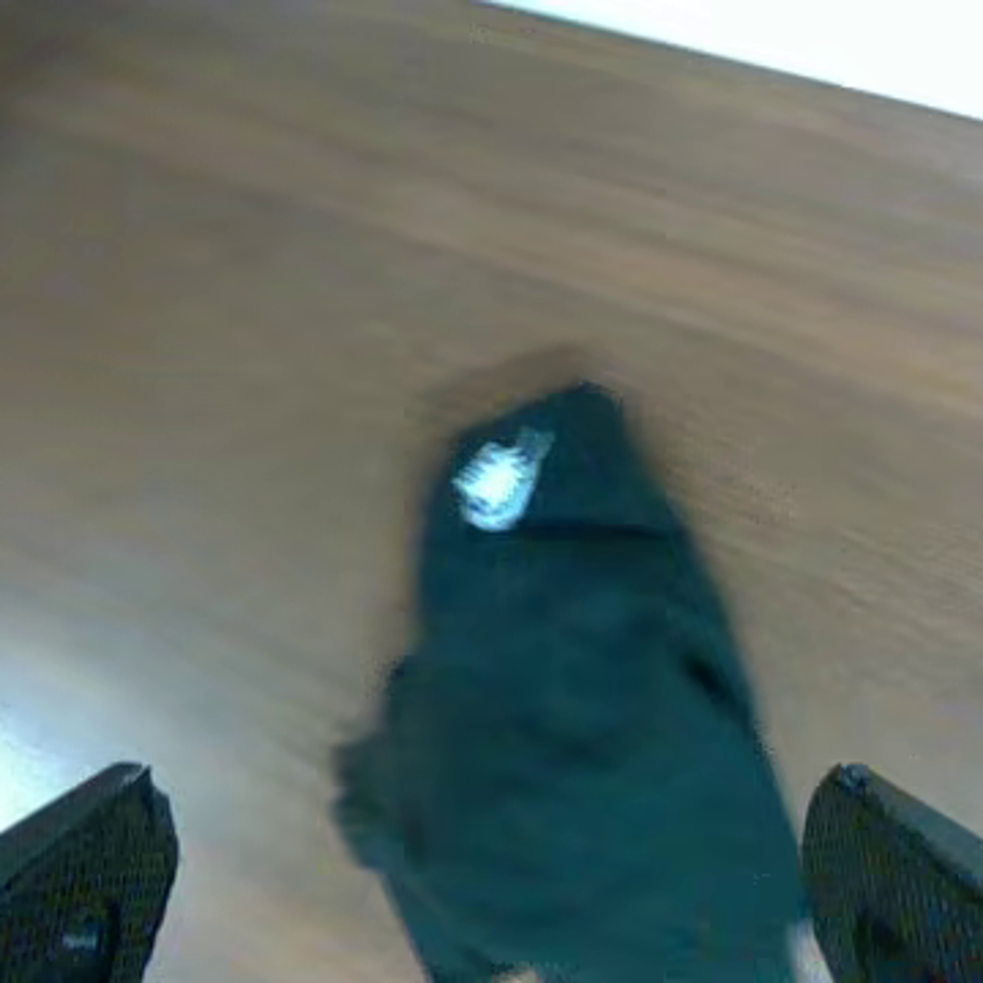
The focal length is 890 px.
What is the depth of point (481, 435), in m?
0.443
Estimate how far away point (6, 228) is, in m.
0.540
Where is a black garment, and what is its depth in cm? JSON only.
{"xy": [561, 815], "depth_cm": 33.5}
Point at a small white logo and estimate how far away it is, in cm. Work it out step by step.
Pixel: (501, 476)
Opposite edges: (474, 525), (519, 435)
Span in the image = √((519 - 474)² + (525 - 435)²) = 101 px
True span ≈ 4.6 cm
Depth = focal length · true span / span in the image = 890 · 4.6 / 101 = 40.5 cm
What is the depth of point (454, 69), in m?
0.500
